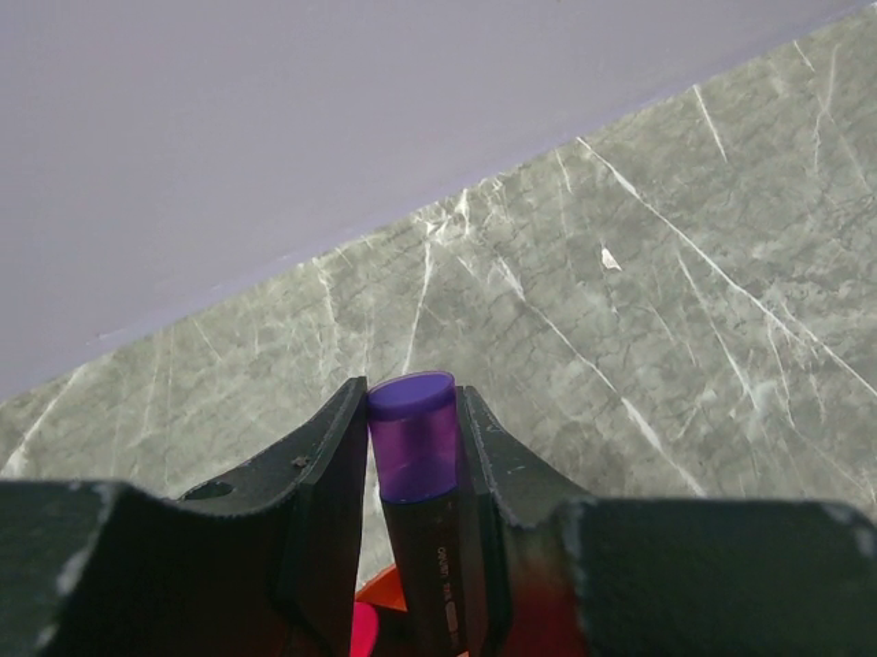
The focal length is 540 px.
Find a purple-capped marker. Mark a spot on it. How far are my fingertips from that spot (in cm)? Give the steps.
Where the fingertips would meet: pixel (415, 395), depth: about 14.9 cm
Purple-capped marker: pixel (413, 409), depth: about 13.3 cm
Ahead = object depth - fingertip depth = 13.3 - 14.9 = -1.6 cm
Right of the fingertips: about 0.0 cm
Down from the fingertips: about 0.2 cm
Distance = sqrt(ahead^2 + right^2 + down^2) = sqrt((-1.6)^2 + 0.0^2 + 0.2^2) = 1.6 cm
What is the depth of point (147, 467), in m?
0.301
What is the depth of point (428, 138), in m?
0.310
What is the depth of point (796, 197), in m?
0.325
